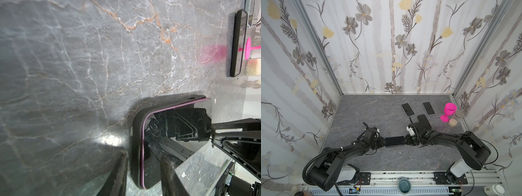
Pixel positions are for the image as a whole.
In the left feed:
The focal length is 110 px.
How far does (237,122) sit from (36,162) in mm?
249

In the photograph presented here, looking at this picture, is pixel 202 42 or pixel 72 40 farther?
pixel 202 42

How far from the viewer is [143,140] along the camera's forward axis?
96 millimetres

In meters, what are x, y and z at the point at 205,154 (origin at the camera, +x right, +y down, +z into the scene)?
(0.166, 0.118, 0.226)

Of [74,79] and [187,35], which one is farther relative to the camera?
[187,35]

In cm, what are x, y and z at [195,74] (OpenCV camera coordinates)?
(9.9, -3.3, 15.6)

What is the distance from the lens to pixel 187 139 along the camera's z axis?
0.445 feet

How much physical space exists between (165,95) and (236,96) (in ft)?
1.305

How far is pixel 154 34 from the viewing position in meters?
0.101

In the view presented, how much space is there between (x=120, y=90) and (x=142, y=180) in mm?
77

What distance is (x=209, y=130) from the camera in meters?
0.169

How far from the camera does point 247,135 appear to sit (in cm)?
13.0

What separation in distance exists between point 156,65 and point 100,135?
3.03 inches

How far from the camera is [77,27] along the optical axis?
0.068m

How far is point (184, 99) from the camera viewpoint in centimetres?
14.2

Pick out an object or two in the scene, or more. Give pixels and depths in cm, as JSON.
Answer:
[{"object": "dark phone case", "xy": [135, 135], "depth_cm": 9.8}]

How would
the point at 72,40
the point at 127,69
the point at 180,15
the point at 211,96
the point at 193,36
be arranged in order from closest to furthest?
the point at 72,40, the point at 127,69, the point at 180,15, the point at 193,36, the point at 211,96

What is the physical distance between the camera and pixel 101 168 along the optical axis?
3.50 inches
